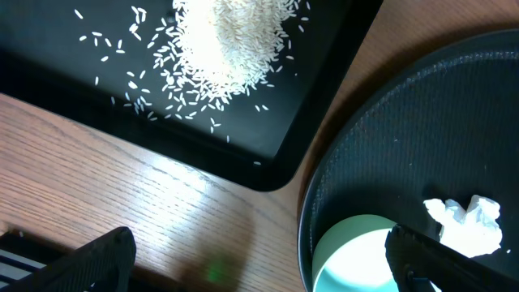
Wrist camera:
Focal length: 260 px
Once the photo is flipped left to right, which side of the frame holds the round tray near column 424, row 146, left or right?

Left

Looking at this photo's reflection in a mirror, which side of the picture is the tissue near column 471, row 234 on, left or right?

Left

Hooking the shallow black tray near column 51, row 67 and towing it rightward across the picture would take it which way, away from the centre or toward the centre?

Toward the centre

